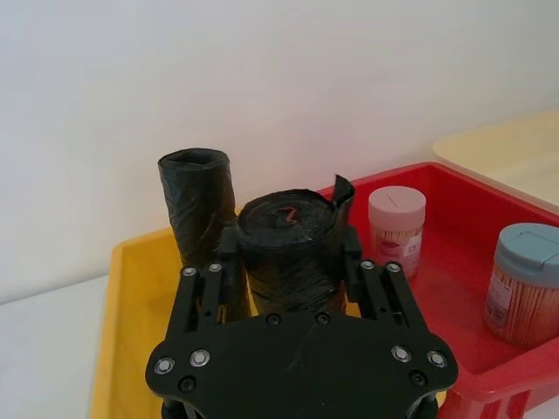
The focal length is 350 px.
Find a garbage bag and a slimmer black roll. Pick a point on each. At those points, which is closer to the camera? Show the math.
Garbage bag: pixel (289, 262), depth ~ 15.4 cm
Slimmer black roll: pixel (196, 209), depth ~ 23.4 cm
Comparison: 15.4 < 23.4
Closer to the camera: garbage bag
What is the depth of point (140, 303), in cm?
32.4
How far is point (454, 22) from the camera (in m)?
0.429
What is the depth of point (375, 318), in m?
0.132
